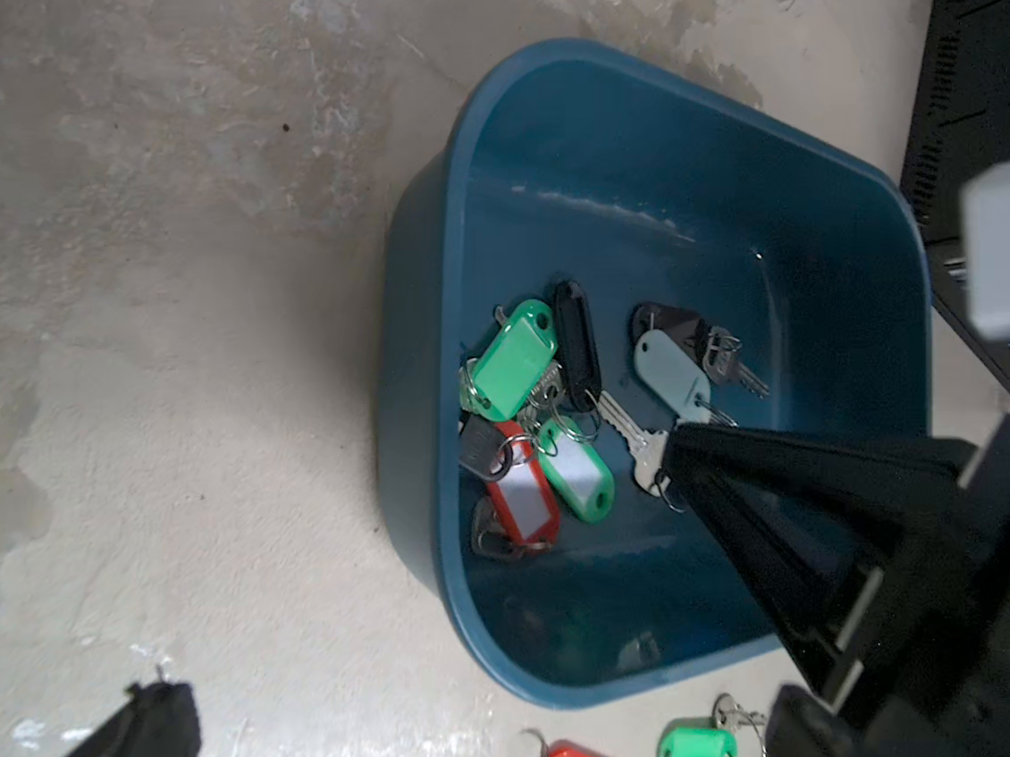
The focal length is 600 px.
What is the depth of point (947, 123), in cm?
38.2
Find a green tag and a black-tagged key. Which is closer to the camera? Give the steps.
Green tag: pixel (695, 756), depth ≈ 26.8 cm
Black-tagged key: pixel (576, 342), depth ≈ 23.3 cm
Depths: 23.3 < 26.8
Closer to the camera: black-tagged key
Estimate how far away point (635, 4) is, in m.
0.266
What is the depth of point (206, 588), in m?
0.168
